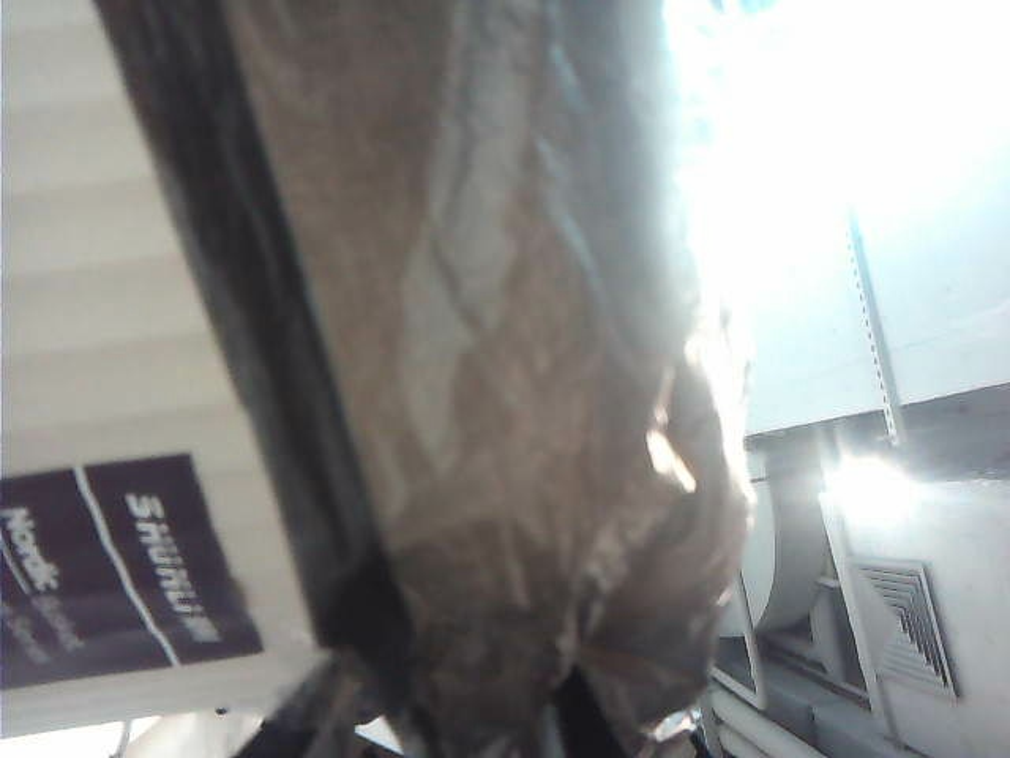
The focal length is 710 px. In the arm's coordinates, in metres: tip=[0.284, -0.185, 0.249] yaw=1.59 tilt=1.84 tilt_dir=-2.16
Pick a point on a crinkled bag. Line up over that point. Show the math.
Crinkled bag: at (505, 397)
Going straight down, the gripper lands at: (448, 668)
Gap right in the picture ≈ -0.024 m (measured parallel to the ground, though from here the point appears right of the landing spot)
Gap up in the picture ≈ -0.024 m (measured parallel to the ground, though from here the point appears above the landing spot)
Picture right, in the arm's axes = (cos(yaw), sin(yaw)) = (cos(1.59), sin(1.59)) = (-0.019, 1.000)
Picture up, in the arm's axes = (-sin(yaw), cos(yaw)) = (-1.000, -0.019)
Move = gap right × picture right + gap up × picture up = -0.024 × (-0.019, 1.000) + (-0.024) × (-1.000, -0.019) = (0.024, -0.024) m
Goal = tip + move = (0.284, -0.185) + (0.024, -0.024) = (0.308, -0.209) m
Distance to move = √(0.024² + (-0.024)²) = 0.034 m
Lined up to begin with (within 0.02 m)? 0.034 ≥ 0.02, so no
